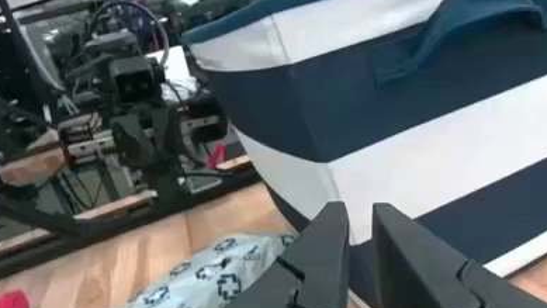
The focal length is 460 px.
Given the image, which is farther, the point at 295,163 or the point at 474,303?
the point at 295,163

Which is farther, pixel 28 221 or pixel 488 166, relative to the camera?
pixel 28 221

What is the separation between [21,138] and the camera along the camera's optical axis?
1993 mm

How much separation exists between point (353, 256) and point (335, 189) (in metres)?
0.057

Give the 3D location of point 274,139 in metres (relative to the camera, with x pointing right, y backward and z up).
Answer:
(0.002, -0.348, 0.011)

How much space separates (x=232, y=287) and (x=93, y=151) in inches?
10.15

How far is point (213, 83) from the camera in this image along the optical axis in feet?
1.473

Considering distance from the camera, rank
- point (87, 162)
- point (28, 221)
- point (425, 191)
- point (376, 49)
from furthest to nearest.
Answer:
1. point (28, 221)
2. point (87, 162)
3. point (425, 191)
4. point (376, 49)

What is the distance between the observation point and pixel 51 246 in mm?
738

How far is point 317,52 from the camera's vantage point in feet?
0.844

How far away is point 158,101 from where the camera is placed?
0.577m

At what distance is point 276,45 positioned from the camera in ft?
0.848

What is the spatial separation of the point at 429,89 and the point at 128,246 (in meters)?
0.544

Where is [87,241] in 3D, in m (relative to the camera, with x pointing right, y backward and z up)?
(-0.283, -0.743, -0.135)

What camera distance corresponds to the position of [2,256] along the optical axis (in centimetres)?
76.3

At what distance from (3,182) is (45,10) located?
12.109 ft

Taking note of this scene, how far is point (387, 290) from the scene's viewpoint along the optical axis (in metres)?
0.090

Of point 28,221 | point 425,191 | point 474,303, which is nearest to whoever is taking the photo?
point 474,303

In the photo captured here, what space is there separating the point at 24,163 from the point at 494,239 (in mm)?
1763

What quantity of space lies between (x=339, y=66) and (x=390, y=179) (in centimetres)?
8.5

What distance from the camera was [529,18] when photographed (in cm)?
28.4

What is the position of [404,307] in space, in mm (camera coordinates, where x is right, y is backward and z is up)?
(23, -79, -27)

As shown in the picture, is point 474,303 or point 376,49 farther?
point 376,49
